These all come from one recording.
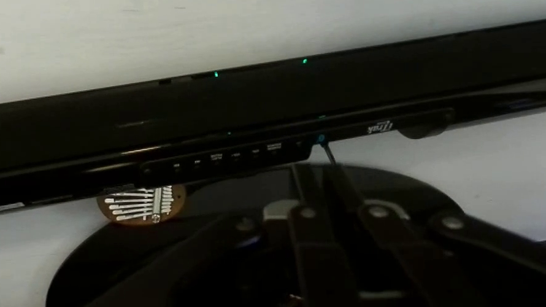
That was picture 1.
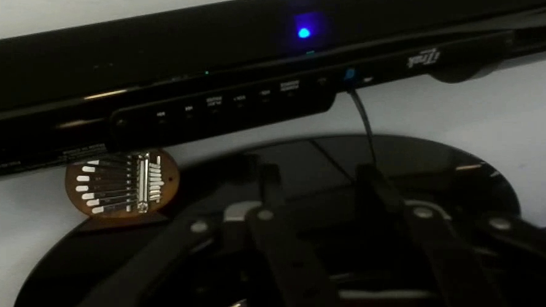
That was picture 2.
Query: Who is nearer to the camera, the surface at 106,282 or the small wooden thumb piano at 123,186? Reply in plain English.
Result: The surface at 106,282 is closer to the camera.
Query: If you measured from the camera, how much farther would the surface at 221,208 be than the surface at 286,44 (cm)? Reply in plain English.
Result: That's about 9.1 cm.
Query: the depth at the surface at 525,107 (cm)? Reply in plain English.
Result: 37.2 cm or so.
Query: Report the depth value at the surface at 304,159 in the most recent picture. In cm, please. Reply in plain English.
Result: The depth is 32.4 cm.
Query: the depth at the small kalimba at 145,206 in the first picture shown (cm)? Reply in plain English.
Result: I'd say 34.4 cm.
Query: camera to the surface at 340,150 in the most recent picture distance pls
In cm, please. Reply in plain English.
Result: Estimated at 33.1 cm.
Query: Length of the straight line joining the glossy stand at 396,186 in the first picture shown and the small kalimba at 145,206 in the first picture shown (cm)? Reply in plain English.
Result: Roughly 22.4 cm in a straight line.
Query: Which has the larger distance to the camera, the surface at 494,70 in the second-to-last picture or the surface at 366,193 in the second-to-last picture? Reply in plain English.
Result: Probably the surface at 366,193 in the second-to-last picture.
